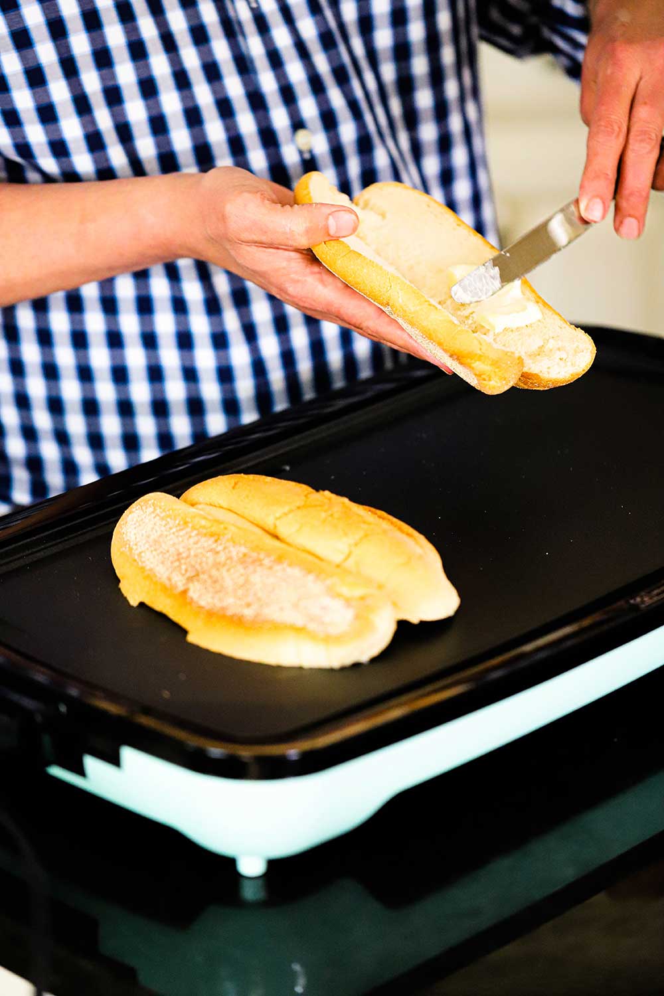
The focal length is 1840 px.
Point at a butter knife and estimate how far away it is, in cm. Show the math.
Location: (522, 255)
Edge pixels: (455, 300), (580, 215)
Apparent span = sqrt((580 - 455)**2 + (300 - 215)**2) = 151 px
Actual span ~ 7.9 cm
Depth = focal length * actual span / apparent span = 1840 * 7.9 / 151 = 96.3 cm
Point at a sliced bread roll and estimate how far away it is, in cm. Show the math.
Location: (423, 295)
Edge pixels: (304, 178), (570, 382)
Apparent span = sqrt((570 - 304)**2 + (382 - 178)**2) = 335 px
Actual span ~ 18.0 cm
Depth = focal length * actual span / apparent span = 1840 * 18.0 / 335 = 98.9 cm
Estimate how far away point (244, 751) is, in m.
0.762
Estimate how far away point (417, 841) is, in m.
0.825
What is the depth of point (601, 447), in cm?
100.9
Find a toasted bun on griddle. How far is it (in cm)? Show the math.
Location: (278, 570)
Edge pixels: (113, 546), (457, 599)
Apparent span = sqrt((457 - 113)**2 + (599 - 546)**2) = 348 px
Actual span ~ 16.3 cm
Depth = focal length * actual span / apparent span = 1840 * 16.3 / 348 = 86.2 cm
